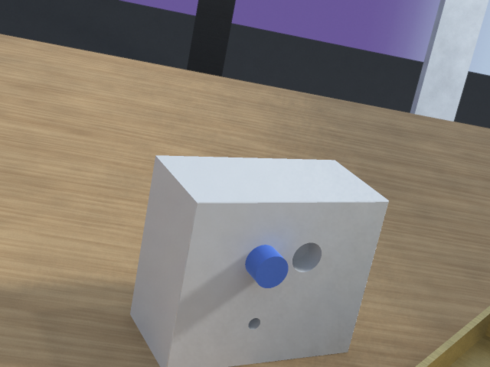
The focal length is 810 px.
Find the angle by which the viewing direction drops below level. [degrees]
around 21°
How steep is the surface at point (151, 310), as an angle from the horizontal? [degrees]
around 90°
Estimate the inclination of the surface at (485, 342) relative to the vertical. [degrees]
around 90°
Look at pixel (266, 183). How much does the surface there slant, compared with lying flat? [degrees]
around 0°
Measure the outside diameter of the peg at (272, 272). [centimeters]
around 1.8 cm
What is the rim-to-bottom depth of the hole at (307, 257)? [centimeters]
around 1.3 cm
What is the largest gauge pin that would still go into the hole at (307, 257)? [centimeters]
around 1.8 cm
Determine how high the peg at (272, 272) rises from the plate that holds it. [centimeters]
around 1.3 cm
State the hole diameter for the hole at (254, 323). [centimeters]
around 0.7 cm
